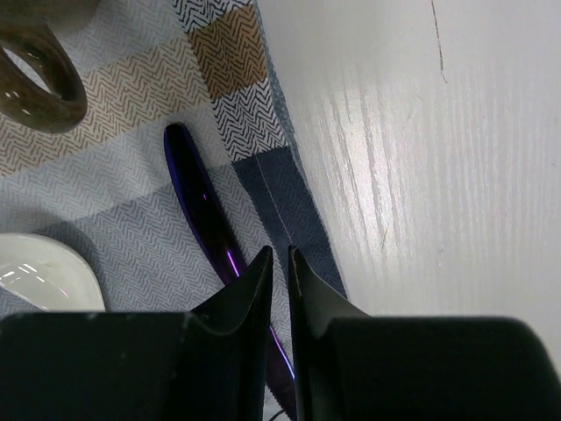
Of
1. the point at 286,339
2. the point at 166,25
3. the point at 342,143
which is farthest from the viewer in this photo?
the point at 286,339

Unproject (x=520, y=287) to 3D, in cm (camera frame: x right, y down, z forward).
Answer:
(11.9, 3.7, 17.1)

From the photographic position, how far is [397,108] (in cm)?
14.0

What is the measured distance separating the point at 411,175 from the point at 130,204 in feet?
0.412

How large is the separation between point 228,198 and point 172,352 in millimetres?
125

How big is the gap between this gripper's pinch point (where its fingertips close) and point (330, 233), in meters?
0.028

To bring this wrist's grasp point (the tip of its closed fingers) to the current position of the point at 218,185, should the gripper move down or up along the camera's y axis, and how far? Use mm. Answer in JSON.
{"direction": "up", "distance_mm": 29}

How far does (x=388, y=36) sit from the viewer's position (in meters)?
0.128

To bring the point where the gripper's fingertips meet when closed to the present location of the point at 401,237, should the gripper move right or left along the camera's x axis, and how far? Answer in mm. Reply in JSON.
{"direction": "right", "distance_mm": 57}

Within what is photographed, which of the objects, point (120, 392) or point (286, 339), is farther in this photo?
point (286, 339)

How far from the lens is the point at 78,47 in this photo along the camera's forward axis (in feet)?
0.425

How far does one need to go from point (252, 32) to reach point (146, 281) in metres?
0.120

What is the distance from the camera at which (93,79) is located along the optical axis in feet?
0.443

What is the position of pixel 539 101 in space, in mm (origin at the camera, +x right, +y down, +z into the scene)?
(102, -45, 136)

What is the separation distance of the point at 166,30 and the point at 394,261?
14.1cm

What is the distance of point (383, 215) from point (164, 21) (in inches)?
4.74

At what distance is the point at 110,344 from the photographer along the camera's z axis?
0.108ft

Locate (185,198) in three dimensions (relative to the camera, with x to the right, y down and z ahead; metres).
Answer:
(-0.043, -0.006, 0.149)

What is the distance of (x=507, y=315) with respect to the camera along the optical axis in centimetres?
17.6

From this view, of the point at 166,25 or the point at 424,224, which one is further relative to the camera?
the point at 424,224

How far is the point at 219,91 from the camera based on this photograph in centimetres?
13.7

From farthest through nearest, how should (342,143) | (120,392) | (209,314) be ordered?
(342,143)
(209,314)
(120,392)

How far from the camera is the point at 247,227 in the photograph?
0.531 feet

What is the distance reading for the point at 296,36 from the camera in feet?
0.423

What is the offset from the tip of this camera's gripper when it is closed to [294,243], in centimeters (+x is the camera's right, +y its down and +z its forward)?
(0.6, -0.2, 1.6)

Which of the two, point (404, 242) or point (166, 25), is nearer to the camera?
point (166, 25)

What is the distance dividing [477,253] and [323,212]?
0.259 ft
